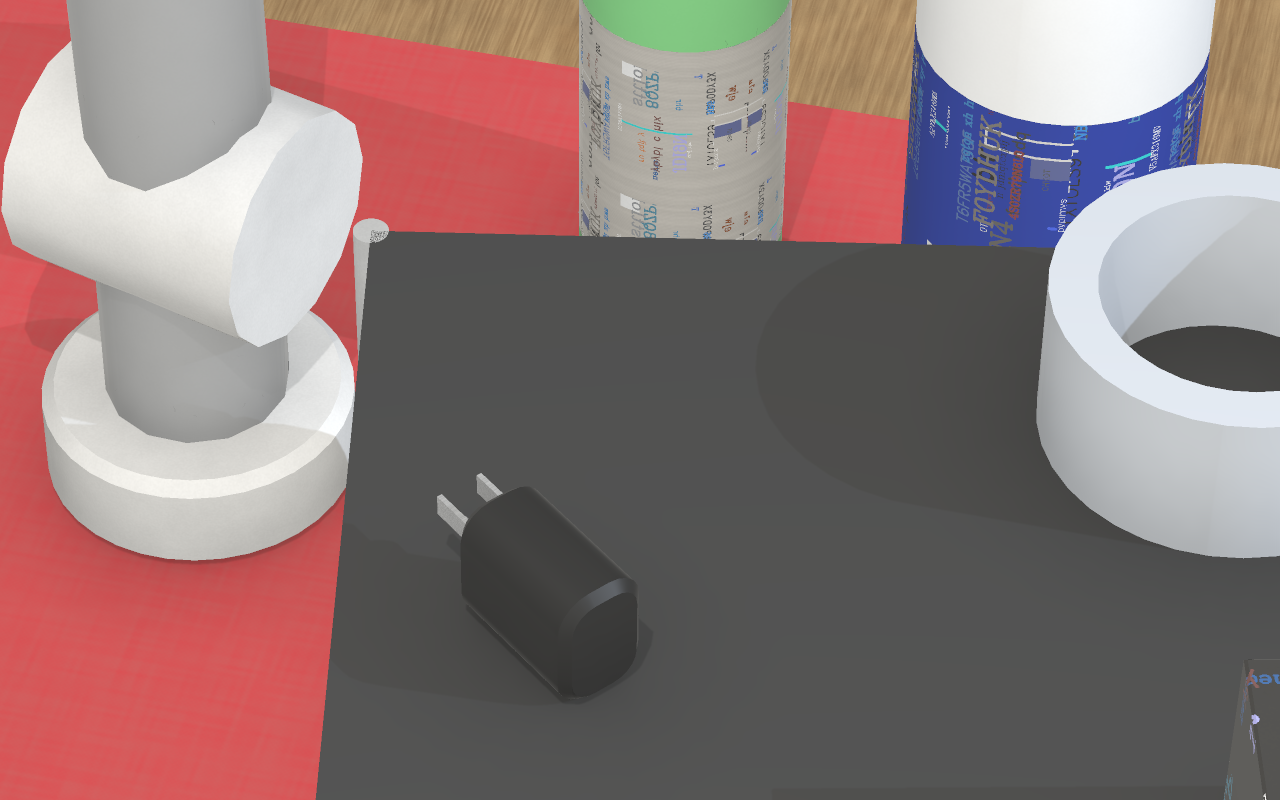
**Question:** How far is the spot at (913,13) from where the picture was taken?
(a) 2.88 m (b) 8.00 m (c) 4.80 m
**Answer:** a

**Question:** How far away does the spot at (653,16) sit from the point where this was shot?
(a) 0.76 m (b) 1.50 m
**Answer:** b

**Question:** Work out how far the plug located at (546,589) is from the camera's viewpoint.
(a) 1.22 m (b) 1.90 m
**Answer:** a

**Question:** Estimate the camera's range to the spot at (562,43).
(a) 4.65 m (b) 7.58 m (c) 2.85 m (d) 12.36 m
**Answer:** c

**Question:** What depth does the camera see the spot at (473,316) at?
(a) 2.64 m (b) 0.68 m (c) 1.34 m
**Answer:** c

**Question:** quick q: the spot at (1025,75) under 1.1 m from the cam?
(a) Yes (b) No
**Answer:** b

